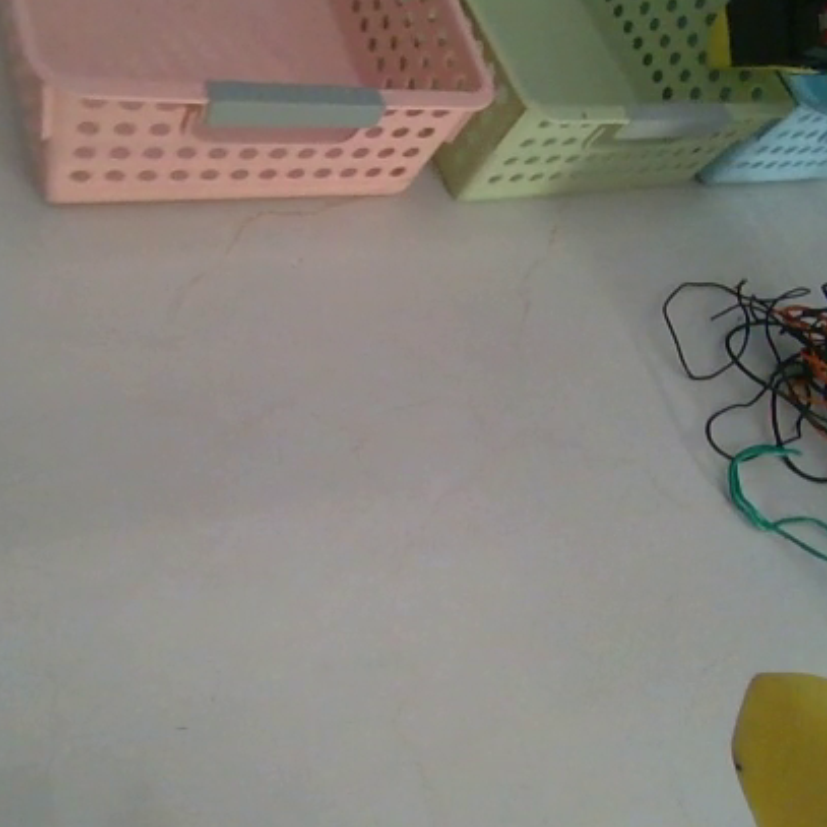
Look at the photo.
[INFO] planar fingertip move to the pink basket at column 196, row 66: Left: 2.8 inches; up: 2.3 inches
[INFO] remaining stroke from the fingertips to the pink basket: 15.2 inches
